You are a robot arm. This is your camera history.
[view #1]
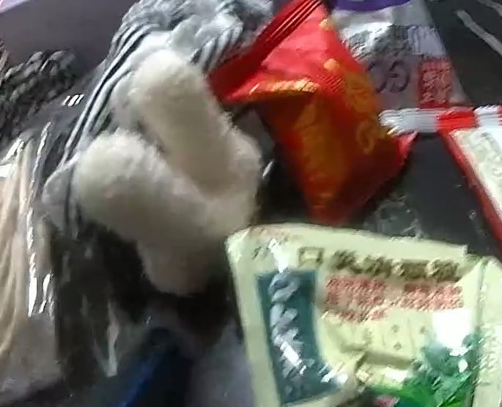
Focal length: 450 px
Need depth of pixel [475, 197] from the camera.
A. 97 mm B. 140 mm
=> B.
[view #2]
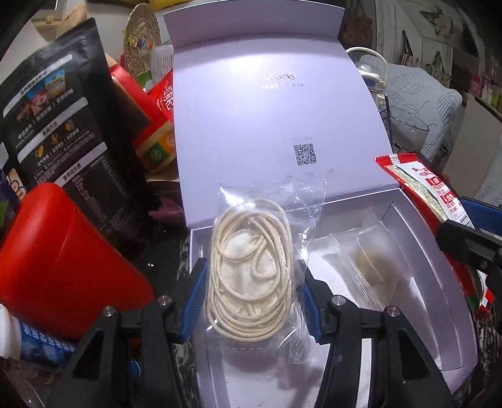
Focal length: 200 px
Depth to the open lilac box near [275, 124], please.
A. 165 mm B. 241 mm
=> A.
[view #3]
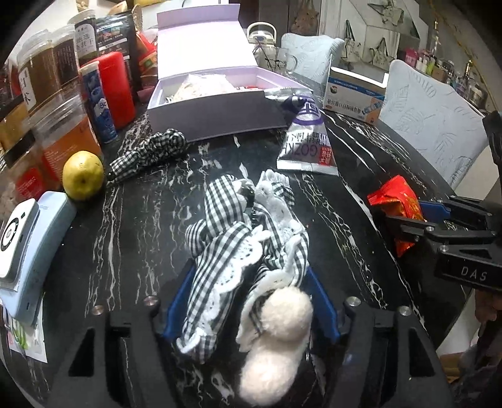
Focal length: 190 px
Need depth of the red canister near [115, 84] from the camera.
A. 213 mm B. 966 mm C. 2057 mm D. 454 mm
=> A.
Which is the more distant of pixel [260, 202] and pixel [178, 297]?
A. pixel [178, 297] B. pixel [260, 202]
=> B.
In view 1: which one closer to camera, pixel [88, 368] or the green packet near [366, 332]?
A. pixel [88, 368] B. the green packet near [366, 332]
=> B.
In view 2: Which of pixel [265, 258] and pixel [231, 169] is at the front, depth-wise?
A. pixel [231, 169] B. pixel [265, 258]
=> B.
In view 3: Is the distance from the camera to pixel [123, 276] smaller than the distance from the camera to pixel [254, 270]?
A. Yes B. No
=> B.
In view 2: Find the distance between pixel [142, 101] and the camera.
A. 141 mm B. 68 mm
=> A.
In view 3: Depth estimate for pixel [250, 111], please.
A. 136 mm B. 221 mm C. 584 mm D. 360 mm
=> B.
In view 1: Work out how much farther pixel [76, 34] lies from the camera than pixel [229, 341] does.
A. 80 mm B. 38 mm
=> A.
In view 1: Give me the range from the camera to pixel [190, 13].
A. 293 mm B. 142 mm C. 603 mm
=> B.
